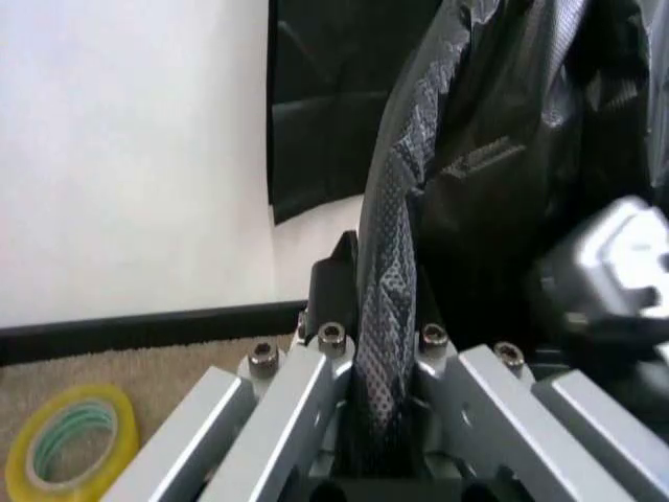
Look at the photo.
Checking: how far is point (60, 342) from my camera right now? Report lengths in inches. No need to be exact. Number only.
19
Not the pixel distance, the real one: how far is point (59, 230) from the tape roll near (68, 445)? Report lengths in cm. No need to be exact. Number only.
20
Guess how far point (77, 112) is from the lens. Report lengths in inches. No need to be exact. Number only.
14
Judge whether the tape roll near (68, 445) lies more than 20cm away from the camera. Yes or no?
Yes.
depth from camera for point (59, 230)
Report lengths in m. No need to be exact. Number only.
0.41
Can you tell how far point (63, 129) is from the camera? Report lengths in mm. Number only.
356
